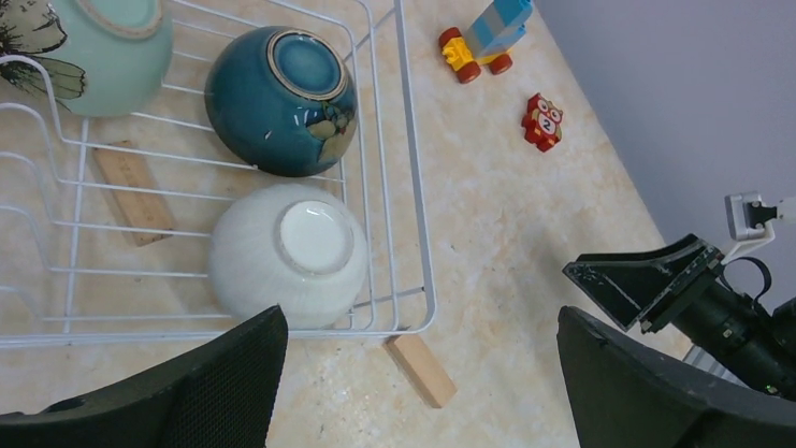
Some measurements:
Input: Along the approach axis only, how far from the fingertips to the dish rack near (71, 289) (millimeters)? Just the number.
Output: 98
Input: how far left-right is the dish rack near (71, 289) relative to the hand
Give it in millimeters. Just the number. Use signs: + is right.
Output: -232
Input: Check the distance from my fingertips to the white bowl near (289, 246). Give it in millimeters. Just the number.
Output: 174
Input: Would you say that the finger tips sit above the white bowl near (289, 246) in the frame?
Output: no
